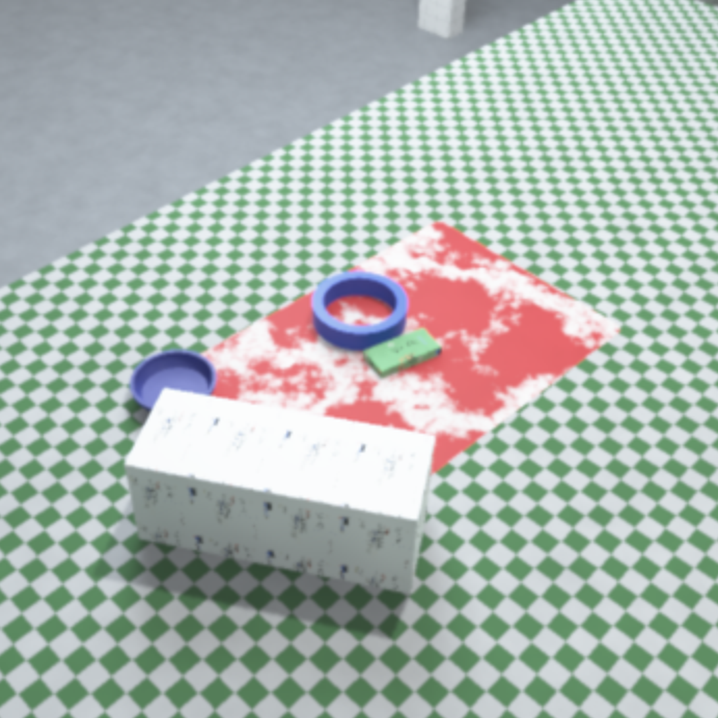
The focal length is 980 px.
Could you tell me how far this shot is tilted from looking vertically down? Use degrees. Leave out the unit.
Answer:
47
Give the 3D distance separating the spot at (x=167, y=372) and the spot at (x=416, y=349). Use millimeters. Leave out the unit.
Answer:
241
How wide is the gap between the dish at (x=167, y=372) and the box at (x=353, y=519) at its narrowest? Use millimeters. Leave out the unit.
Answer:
44
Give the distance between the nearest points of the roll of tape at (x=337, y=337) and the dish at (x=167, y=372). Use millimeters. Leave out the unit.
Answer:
118
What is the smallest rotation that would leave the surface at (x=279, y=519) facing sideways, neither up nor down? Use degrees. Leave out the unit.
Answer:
0
